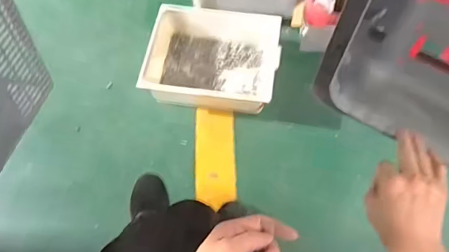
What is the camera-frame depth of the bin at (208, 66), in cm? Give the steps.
Opposite edges: (145, 50), (278, 67)
Physical size parallel to the image plane ≈ 39.4 cm
Size in the image = √((278 - 145)² + (67 - 50)²) = 134 px
Focal length ≈ 390 px
Depth = focal length · physical size / size in the image = 390 · 39.4 / 134 = 114.7 cm
